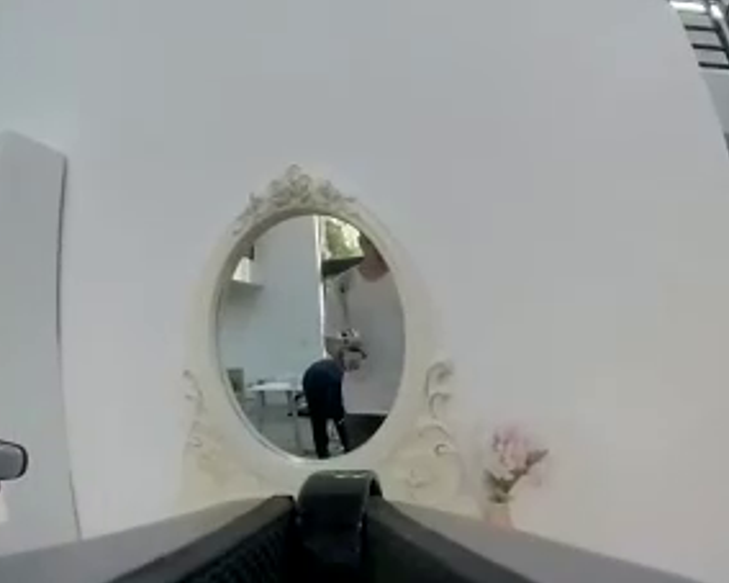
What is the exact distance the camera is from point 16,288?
35.12 inches

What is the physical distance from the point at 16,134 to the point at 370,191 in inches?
44.23

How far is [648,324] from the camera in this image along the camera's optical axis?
0.709 meters

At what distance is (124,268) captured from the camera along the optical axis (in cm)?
97.6

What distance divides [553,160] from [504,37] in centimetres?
33.3

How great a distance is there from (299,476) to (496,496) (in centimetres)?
41.8

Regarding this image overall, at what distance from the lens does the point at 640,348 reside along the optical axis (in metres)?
0.707

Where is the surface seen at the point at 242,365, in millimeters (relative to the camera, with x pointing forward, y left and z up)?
(882, 289, -176)

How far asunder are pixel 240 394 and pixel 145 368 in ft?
0.971

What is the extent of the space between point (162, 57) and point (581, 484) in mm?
1580

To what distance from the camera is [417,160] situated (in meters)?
0.823

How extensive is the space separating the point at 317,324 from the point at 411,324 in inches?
8.54

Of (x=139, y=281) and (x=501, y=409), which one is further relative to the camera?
(x=139, y=281)

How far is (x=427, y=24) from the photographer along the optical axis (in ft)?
2.823

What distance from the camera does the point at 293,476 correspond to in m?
0.794

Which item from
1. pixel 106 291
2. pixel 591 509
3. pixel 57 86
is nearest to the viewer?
pixel 591 509

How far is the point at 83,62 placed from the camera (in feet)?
3.686

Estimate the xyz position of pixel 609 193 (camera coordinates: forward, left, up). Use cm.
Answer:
(74.9, -51.4, 20.8)

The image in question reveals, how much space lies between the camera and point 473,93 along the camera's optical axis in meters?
0.819

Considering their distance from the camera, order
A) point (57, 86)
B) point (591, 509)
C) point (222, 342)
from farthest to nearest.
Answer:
point (57, 86), point (222, 342), point (591, 509)

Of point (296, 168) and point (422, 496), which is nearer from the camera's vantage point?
point (422, 496)

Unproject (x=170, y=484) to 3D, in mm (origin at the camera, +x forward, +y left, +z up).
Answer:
(882, 508, -510)

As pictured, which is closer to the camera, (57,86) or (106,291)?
(106,291)
